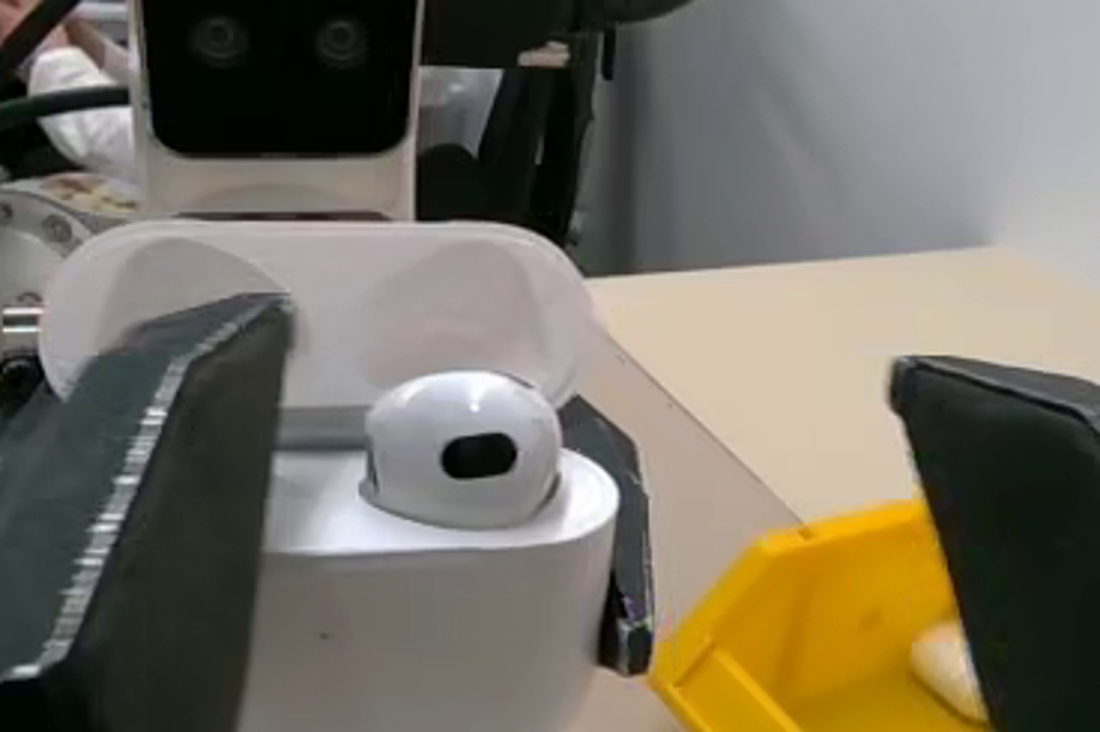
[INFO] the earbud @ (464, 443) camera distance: 11 cm
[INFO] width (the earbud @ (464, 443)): 2 cm
